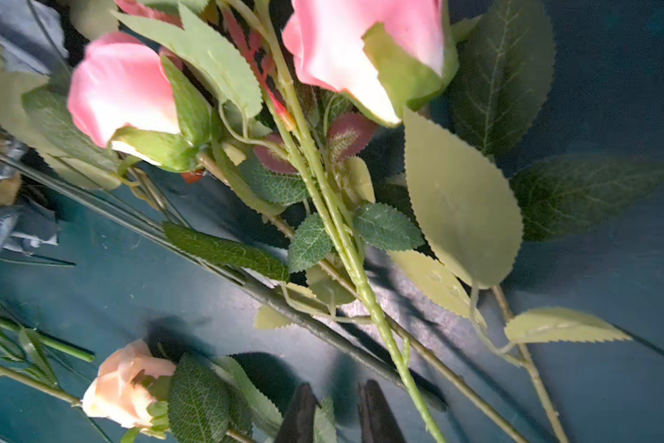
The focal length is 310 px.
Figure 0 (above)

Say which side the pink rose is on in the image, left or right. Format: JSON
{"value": "left"}

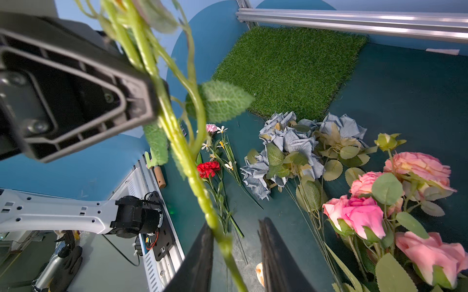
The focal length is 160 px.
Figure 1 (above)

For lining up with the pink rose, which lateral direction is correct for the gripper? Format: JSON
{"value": "right"}

